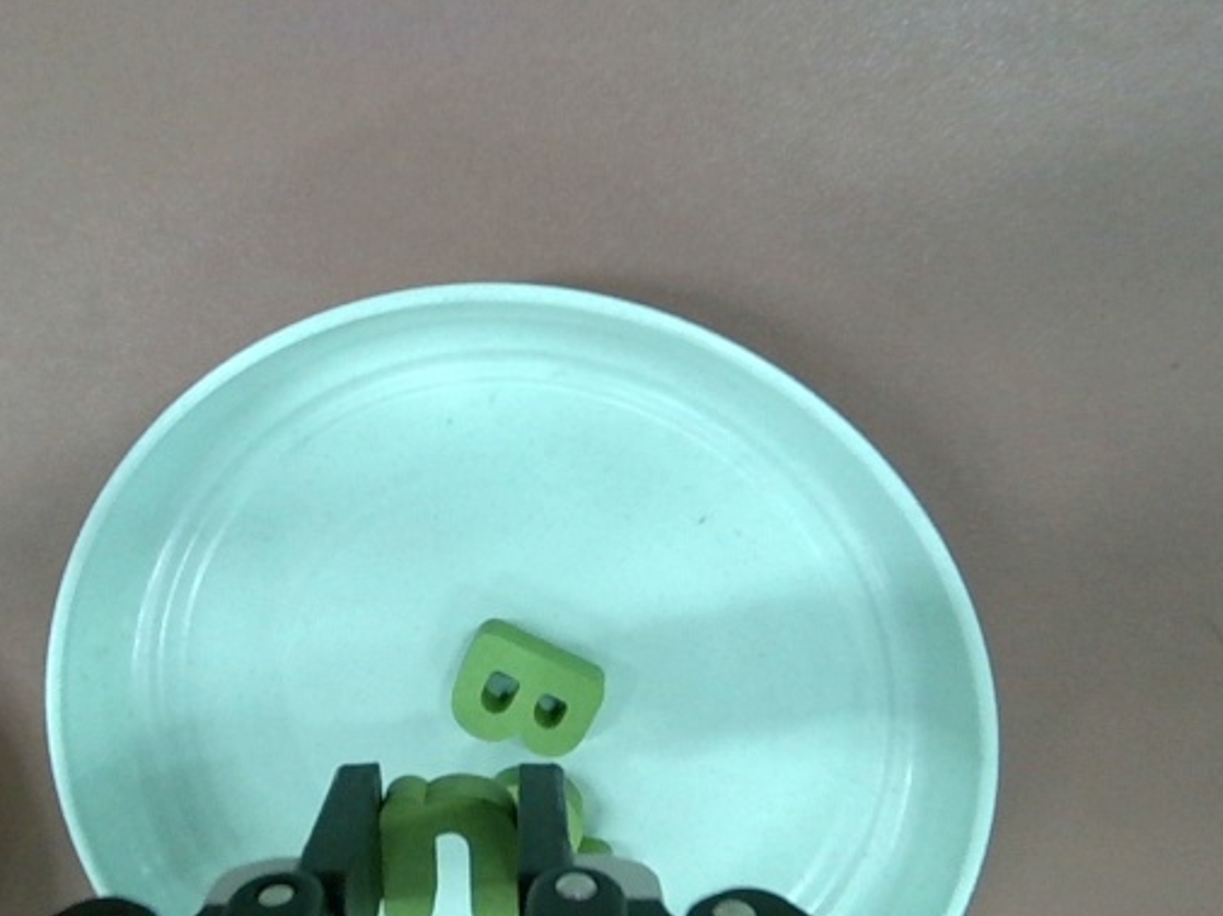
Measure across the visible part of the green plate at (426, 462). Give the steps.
True span ~ 18.6 cm
Edge pixels: (65, 582), (985, 653)
Span in pixels = sqrt((985 - 65)**2 + (653 - 582)**2) = 923 px
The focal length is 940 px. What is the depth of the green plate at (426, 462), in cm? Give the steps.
Depth = focal length * true span / span in pixels = 940 * 18.6 / 923 = 18.9 cm
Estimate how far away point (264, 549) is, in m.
0.212
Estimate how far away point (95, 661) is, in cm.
20.8
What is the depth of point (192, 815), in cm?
22.5
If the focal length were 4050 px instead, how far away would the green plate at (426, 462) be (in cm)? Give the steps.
Depth = focal length * true span / span in pixels = 4050 * 18.6 / 923 = 81.6 cm
